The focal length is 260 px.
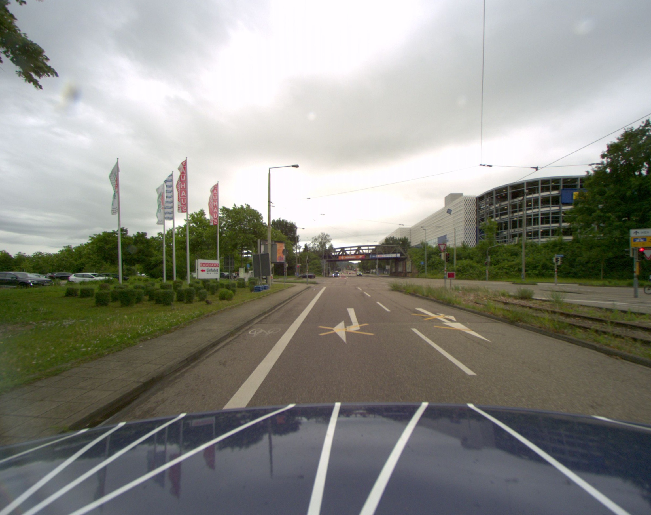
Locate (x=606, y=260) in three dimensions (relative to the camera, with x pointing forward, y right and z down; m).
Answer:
(38.37, 44.22, 0.52)

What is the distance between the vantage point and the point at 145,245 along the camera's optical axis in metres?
36.1

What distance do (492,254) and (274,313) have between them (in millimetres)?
52385

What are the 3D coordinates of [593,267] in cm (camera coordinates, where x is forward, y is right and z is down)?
(3809, 4183, 159)

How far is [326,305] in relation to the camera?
1234cm

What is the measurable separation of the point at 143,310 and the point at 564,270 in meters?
52.5

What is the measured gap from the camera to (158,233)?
64.7 m

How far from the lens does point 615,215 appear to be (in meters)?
33.8

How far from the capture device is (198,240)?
5328 centimetres

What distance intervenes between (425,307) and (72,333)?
11.8m

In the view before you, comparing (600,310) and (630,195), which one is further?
(630,195)

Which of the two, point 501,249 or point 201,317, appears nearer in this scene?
point 201,317

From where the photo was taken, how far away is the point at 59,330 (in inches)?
276

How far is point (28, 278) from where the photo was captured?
80.3 feet

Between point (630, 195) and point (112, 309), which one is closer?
point (112, 309)

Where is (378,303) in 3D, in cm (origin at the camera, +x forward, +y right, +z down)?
(1269, 268, 233)

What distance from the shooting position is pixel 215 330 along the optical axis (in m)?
7.02

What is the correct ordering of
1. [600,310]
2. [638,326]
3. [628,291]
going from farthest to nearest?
1. [628,291]
2. [600,310]
3. [638,326]

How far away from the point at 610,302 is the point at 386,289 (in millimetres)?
14187

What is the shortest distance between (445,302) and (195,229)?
171 feet

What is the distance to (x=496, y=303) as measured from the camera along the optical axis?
12.5 metres

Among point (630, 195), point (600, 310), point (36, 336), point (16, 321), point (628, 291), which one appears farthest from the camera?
point (630, 195)

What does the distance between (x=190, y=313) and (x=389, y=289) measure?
15271 millimetres
